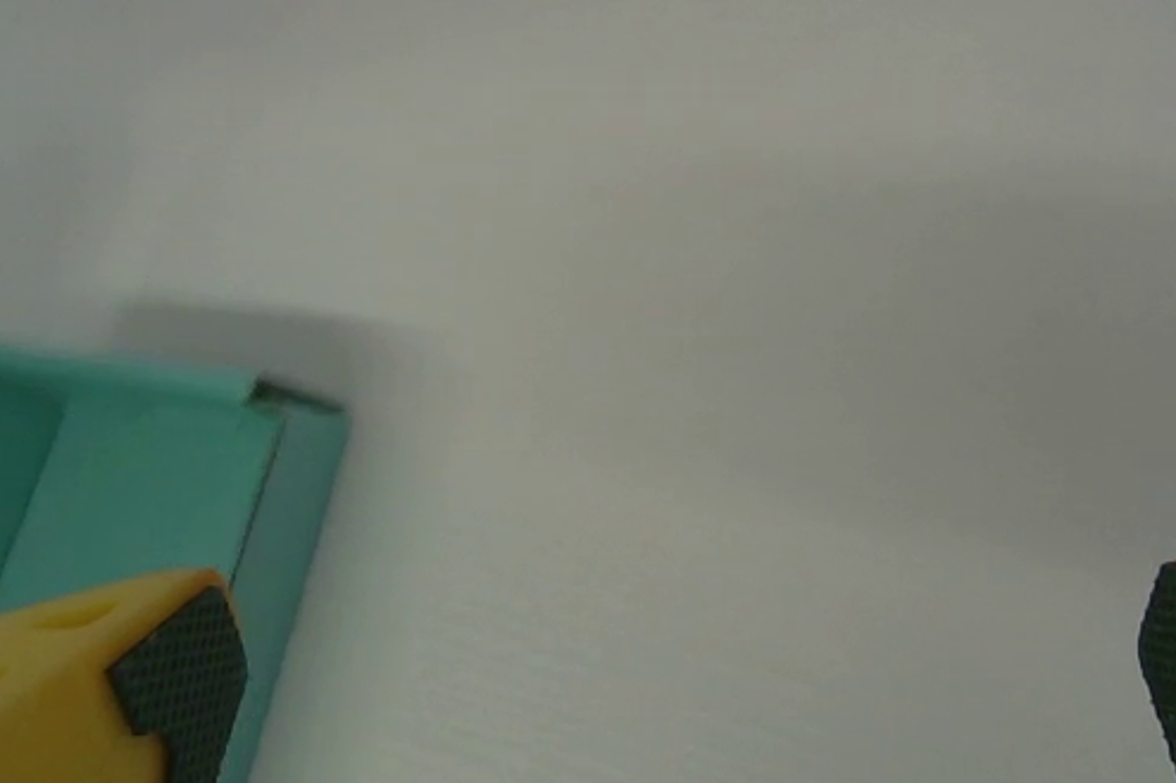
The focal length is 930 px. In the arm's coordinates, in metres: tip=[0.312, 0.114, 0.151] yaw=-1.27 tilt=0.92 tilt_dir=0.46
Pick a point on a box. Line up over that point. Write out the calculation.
Box: at (124, 489)
Spot straight below the gripper: (819, 659)
Error right in the image: about -0.199 m
Error up in the image: about 0.049 m
Image right, in the arm's axes = (cos(yaw), sin(yaw)) = (cos(-1.27), sin(-1.27)) = (0.296, -0.955)
Image up, in the arm's axes = (-sin(yaw), cos(yaw)) = (0.955, 0.296)
Move = error right * image right + error up * image up = -0.199 * (0.296, -0.955) + 0.049 * (0.955, 0.296) = (-0.012, 0.205) m
Goal = tip + move = (0.312, 0.114) + (-0.012, 0.205) = (0.300, 0.319) m
Distance to move = sqrt((-0.012)^2 + 0.205^2) = 0.205 m
Lined up before moving (within 0.02 m)? 0.205 >= 0.02, so no
